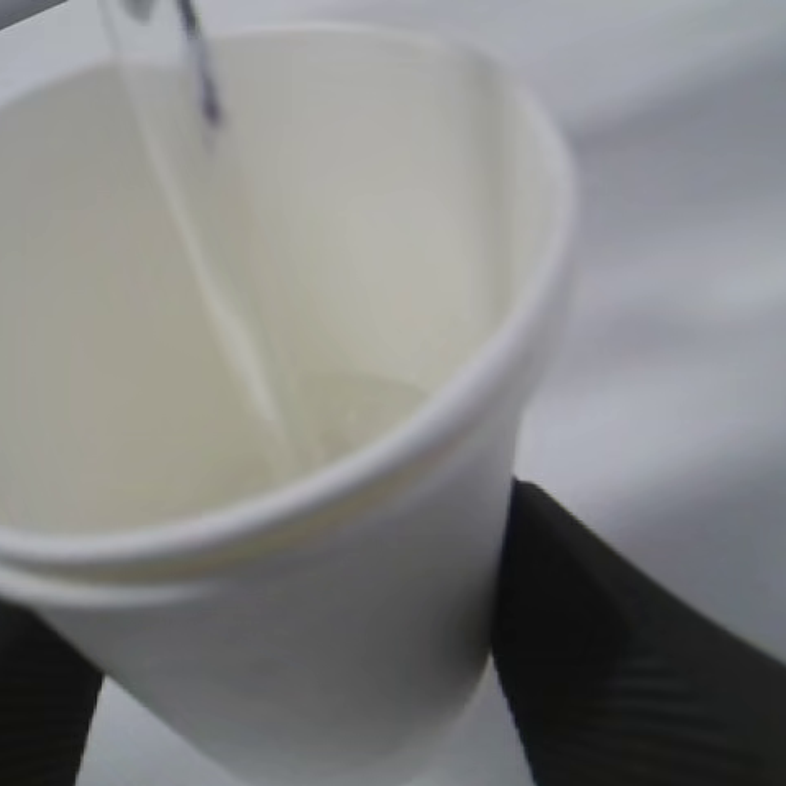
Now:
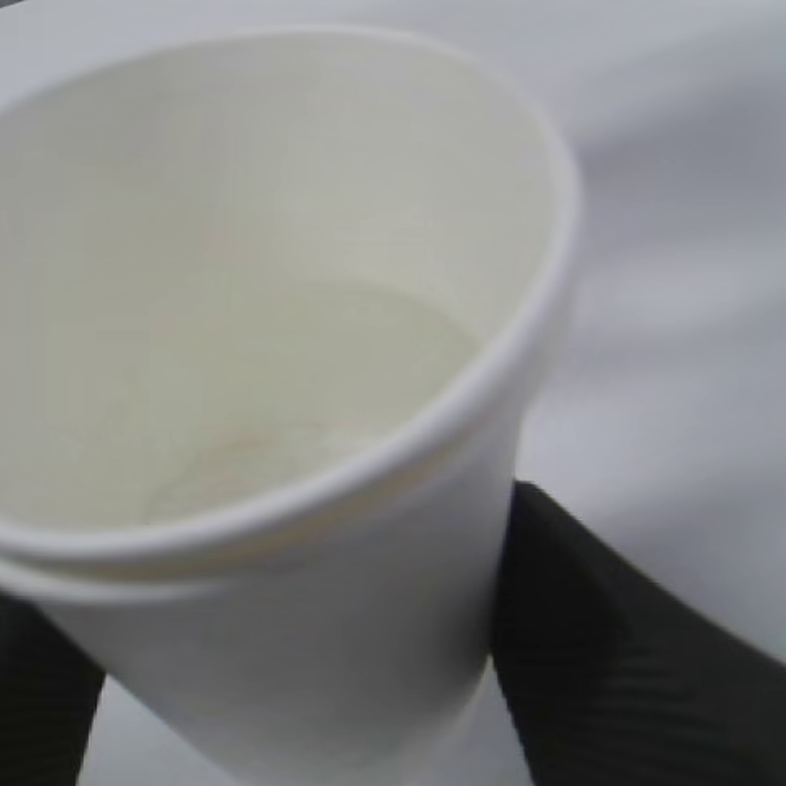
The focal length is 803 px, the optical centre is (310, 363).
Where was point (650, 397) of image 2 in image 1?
[744, 353]
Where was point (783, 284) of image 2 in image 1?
out of view
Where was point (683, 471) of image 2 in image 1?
[784, 428]
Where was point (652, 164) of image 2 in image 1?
[732, 107]
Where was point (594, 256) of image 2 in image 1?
[675, 208]
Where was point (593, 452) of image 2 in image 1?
[685, 413]
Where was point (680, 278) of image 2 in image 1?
[770, 224]
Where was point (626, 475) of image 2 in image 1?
[722, 435]
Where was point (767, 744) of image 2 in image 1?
on the gripper
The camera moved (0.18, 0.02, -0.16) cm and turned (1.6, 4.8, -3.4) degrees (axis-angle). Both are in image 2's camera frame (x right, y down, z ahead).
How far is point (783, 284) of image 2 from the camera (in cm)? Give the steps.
Same point in image 1: out of view, so can't triangulate
Depth ~ 26.5 cm
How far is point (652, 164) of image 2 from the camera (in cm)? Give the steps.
Same point in image 1: (732, 107)
Lens distortion: small
Corrected for the turn = (732, 107) rotated by (-1.6, -4.8, 3.4) degrees = (660, 163)
Parallax in x = 660 - 652 = 8 px, too small to triangulate
Depth ~ 32.7 cm
